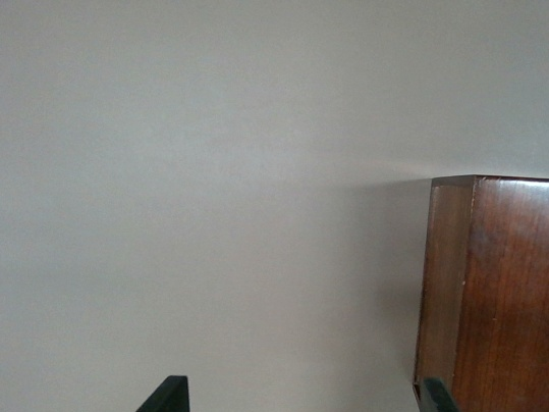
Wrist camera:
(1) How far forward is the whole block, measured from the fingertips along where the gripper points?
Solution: 260mm from the fingertips.
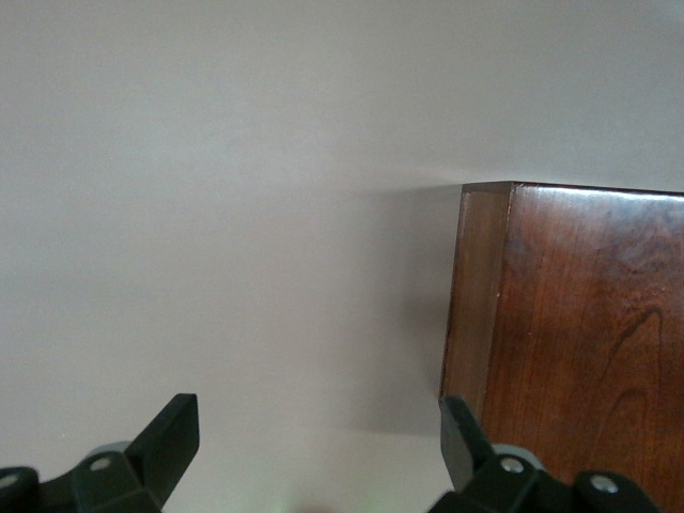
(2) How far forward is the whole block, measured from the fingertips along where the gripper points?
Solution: 260mm from the fingertips.
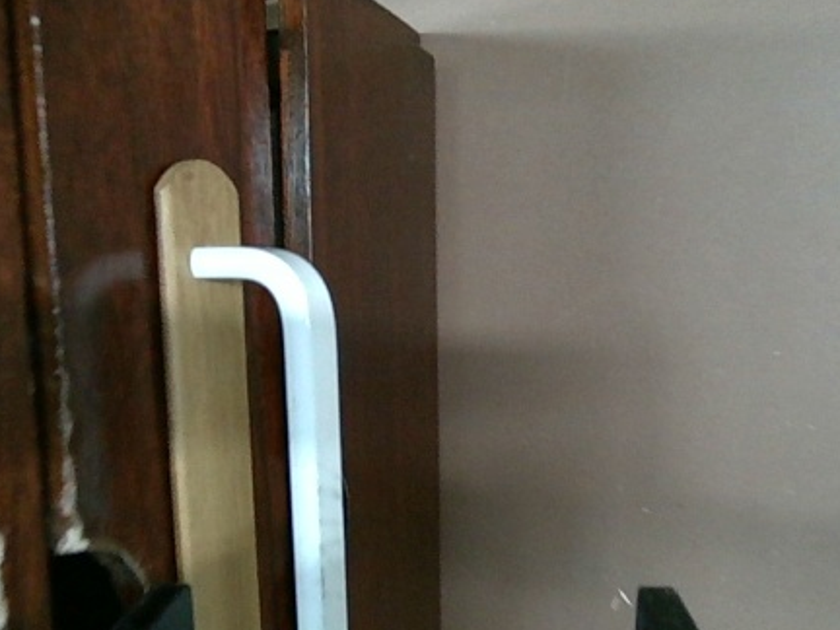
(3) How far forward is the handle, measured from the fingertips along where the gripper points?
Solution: 16mm from the fingertips.
